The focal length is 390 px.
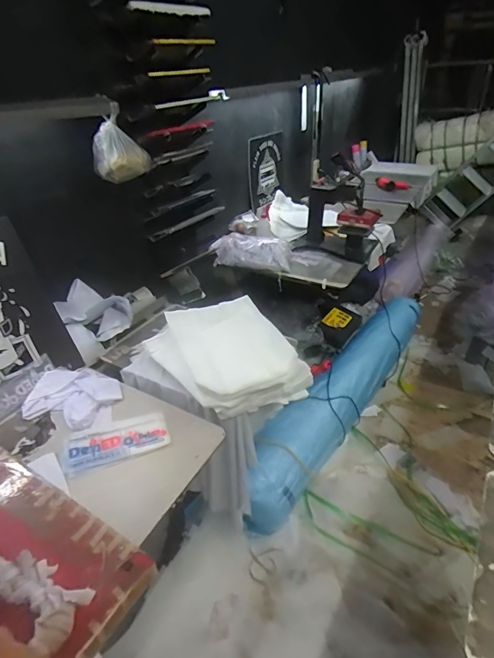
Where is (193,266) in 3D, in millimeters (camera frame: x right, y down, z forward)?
(-251, -291, 1837)

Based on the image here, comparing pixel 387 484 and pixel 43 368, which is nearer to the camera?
pixel 43 368

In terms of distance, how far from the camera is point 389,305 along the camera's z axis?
2454 mm

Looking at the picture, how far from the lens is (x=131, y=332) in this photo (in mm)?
1413

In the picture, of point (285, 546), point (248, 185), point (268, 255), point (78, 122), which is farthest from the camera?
point (248, 185)

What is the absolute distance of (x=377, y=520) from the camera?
1.60 metres

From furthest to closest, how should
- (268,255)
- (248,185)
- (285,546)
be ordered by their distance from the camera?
(248,185)
(268,255)
(285,546)

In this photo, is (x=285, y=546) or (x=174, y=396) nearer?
(x=174, y=396)

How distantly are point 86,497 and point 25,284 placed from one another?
0.62 metres

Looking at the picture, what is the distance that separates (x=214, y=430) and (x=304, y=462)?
79.3 centimetres

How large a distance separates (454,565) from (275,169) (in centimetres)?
208.6

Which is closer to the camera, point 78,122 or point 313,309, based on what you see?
point 78,122

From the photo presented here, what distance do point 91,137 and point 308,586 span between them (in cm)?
161.8

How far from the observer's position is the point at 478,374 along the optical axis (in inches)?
86.04

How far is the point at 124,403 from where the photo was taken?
3.639ft

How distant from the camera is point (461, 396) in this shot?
2.10m

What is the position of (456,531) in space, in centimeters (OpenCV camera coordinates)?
(79.6, 77.0, 150.1)

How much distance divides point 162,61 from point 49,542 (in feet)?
4.45

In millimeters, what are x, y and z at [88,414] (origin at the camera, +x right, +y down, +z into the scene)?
(-430, 232, 1071)

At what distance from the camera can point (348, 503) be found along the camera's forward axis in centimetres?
179.5

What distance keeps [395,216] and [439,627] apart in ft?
6.34

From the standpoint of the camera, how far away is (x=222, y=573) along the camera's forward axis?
1450 mm

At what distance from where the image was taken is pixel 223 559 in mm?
1474
